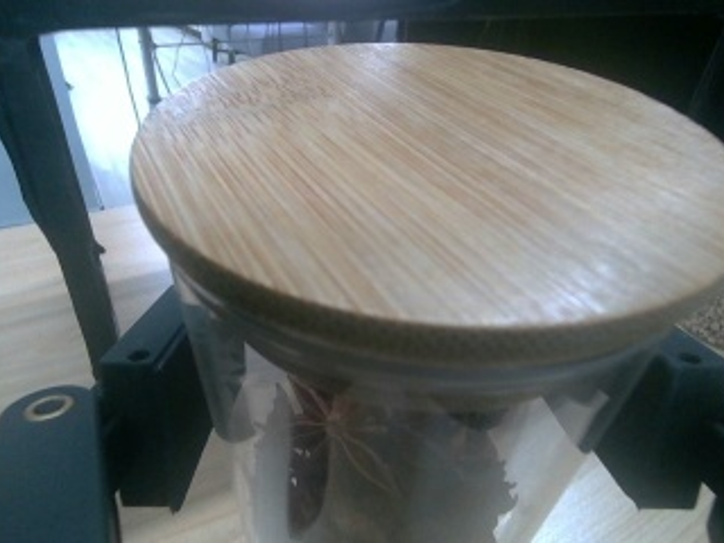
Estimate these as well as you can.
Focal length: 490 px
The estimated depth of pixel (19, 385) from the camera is 10.1 inches.
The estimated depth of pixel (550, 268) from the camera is 1.9 inches.
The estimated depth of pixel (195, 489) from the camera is 8.1 inches.
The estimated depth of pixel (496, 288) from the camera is 1.8 inches.
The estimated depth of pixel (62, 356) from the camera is 10.9 inches.
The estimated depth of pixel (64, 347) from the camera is 11.2 inches.
